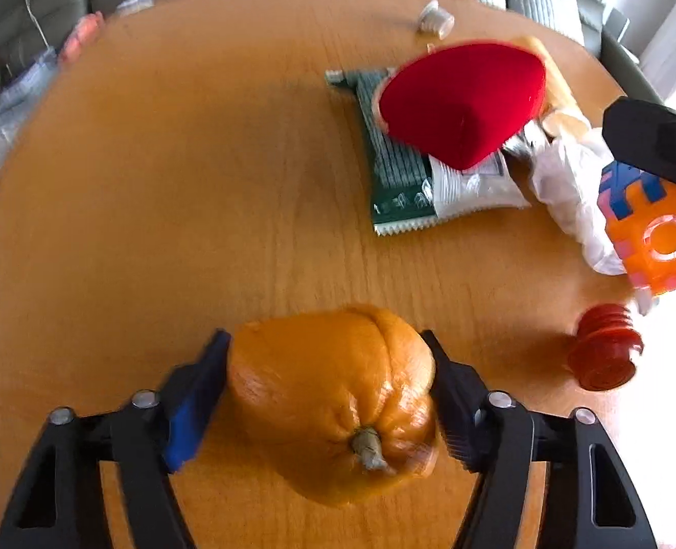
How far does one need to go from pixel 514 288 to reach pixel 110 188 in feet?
0.709

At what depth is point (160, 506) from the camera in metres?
0.041

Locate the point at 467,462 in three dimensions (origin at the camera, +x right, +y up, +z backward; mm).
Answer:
(34, -49, -67)

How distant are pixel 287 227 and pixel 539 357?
13.3cm

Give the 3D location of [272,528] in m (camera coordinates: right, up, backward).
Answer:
(-0.024, -0.100, -0.091)

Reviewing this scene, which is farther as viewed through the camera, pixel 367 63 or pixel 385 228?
pixel 367 63

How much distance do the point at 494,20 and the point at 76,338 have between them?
0.496m

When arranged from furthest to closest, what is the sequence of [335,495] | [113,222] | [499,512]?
[113,222] → [335,495] → [499,512]

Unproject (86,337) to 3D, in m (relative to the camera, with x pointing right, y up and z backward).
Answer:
(-0.115, -0.030, -0.108)

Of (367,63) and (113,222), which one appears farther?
(367,63)

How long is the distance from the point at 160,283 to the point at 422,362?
10.9 centimetres

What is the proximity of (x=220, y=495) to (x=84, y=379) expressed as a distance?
3.10 inches

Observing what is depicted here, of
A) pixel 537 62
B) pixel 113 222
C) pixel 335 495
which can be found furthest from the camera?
pixel 113 222

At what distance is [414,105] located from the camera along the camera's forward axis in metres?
0.105

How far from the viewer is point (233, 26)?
0.199 metres

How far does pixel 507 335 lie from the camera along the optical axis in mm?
127

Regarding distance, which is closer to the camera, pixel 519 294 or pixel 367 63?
pixel 519 294

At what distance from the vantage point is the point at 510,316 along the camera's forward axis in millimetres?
130

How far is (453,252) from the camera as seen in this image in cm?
13.8

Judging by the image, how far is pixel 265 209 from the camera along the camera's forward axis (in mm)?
137

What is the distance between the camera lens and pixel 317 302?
12.5 centimetres

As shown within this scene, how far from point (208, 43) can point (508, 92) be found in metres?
0.225

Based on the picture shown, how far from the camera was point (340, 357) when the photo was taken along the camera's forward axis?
0.250ft
